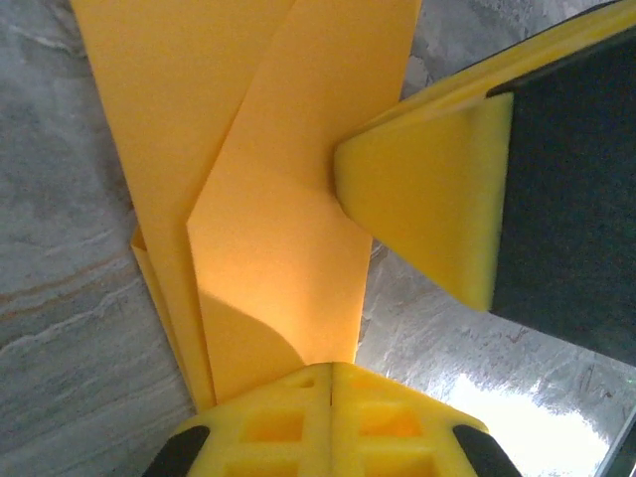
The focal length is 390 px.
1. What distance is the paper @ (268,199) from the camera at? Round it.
About 7 centimeters.
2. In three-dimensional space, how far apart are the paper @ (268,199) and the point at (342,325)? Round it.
About 4 centimeters.
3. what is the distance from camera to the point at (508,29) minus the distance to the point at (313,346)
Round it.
About 3 centimeters.
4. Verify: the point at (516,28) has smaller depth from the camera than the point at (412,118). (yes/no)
No.
